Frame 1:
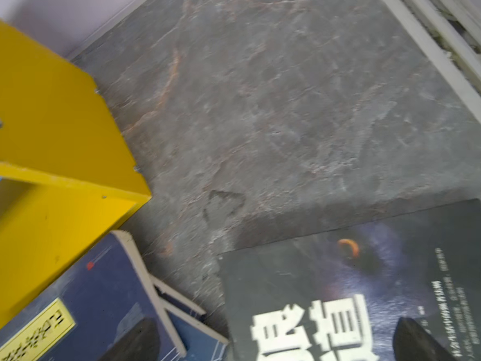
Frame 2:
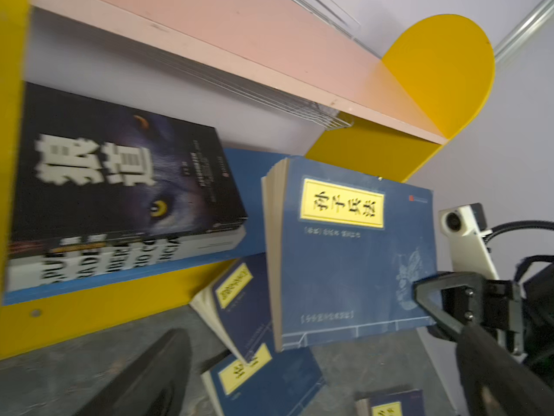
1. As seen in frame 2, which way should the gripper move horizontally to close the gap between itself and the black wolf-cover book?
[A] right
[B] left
B
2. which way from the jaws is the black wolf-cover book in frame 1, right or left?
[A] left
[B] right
B
